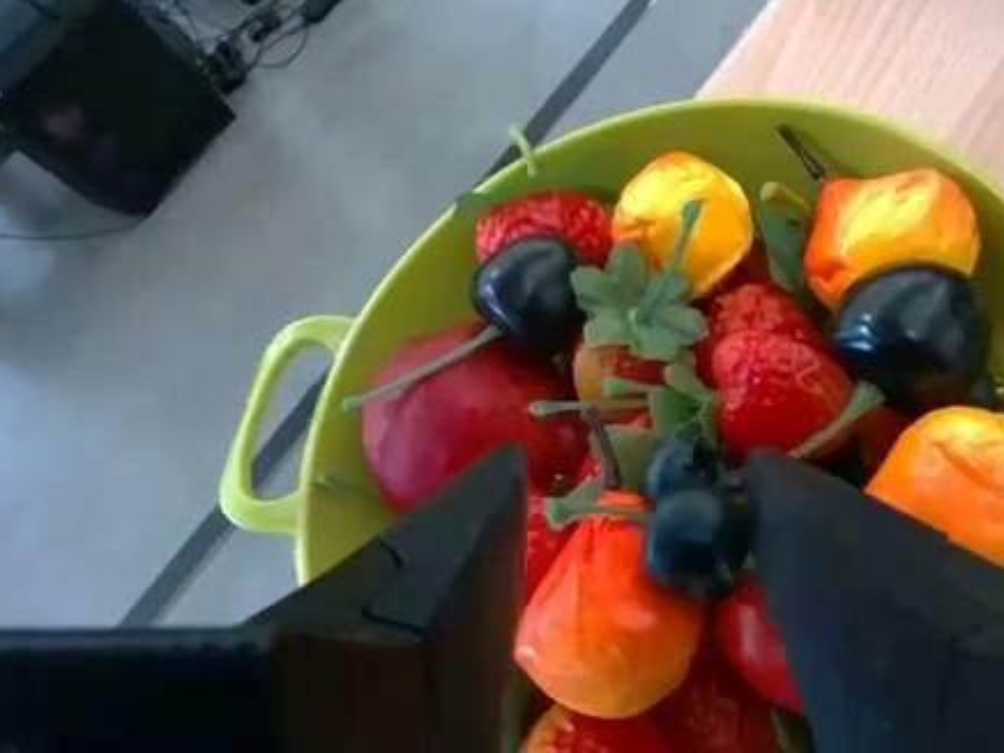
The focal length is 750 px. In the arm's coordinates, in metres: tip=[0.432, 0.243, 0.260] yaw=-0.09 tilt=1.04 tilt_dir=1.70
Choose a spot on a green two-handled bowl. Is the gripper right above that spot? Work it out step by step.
Green two-handled bowl: at (404, 318)
Going straight down, the gripper lands at: (657, 503)
Offset right in the image ≈ -0.060 m
Offset up in the image ≈ 0.061 m
Image right, in the arm's axes = (cos(yaw), sin(yaw)) = (cos(-0.09), sin(-0.09)) = (0.996, -0.090)
Image up, in the arm's axes = (-sin(yaw), cos(yaw)) = (0.090, 0.996)
Move = offset right × image right + offset up × image up = -0.060 × (0.996, -0.090) + 0.061 × (0.090, 0.996) = (-0.054, 0.066) m
New position = tip + move = (0.432, 0.243) + (-0.054, 0.066) = (0.378, 0.309) m
Length of the move = √((-0.054)² + 0.066²) = 0.085 m
Lined up (within 0.02 m)? 0.085 ≥ 0.02, so no
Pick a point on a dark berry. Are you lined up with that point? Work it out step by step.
Dark berry: at (698, 535)
Going straight down, the gripper lands at: (657, 503)
Offset right in the image ≈ 0.007 m
Offset up in the image ≈ -0.006 m
Image right, in the arm's axes = (cos(yaw), sin(yaw)) = (cos(-0.09), sin(-0.09)) = (0.996, -0.090)
Image up, in the arm's axes = (-sin(yaw), cos(yaw)) = (0.090, 0.996)
Move = offset right × image right + offset up × image up = 0.007 × (0.996, -0.090) + (-0.006) × (0.090, 0.996) = (0.006, -0.007) m
New position = tip + move = (0.432, 0.243) + (0.006, -0.007) = (0.438, 0.236) m
Length of the move = √(0.006² + (-0.007)²) = 0.009 m
Lined up (within 0.02 m)? 0.009 < 0.02, so yes
